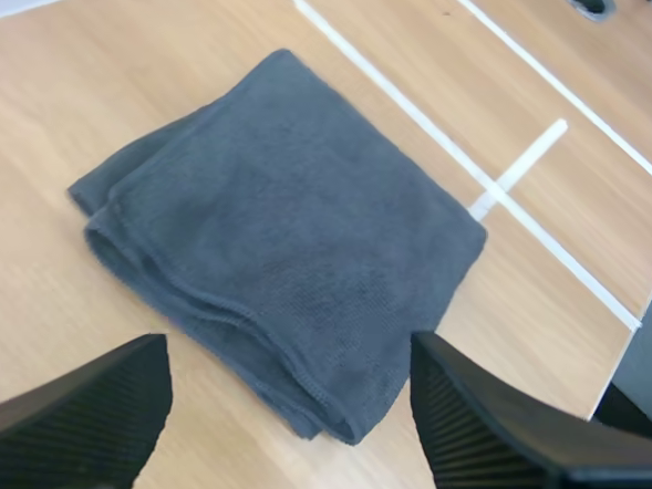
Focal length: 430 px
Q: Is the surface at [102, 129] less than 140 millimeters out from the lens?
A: Nope
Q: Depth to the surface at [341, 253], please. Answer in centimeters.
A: Close to 25.3 centimeters.
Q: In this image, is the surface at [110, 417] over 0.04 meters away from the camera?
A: Yep
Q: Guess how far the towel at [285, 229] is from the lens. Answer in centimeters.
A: About 25.1 centimeters.
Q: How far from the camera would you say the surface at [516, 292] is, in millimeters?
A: 295 millimeters from the camera.
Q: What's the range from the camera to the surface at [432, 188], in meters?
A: The surface at [432, 188] sits about 0.289 meters away.
